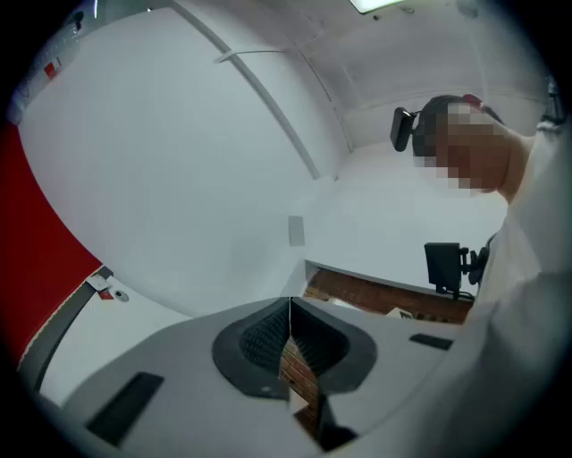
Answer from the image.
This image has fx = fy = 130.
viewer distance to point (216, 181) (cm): 71
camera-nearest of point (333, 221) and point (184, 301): point (184, 301)
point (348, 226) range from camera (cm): 96
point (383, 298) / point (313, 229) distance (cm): 67
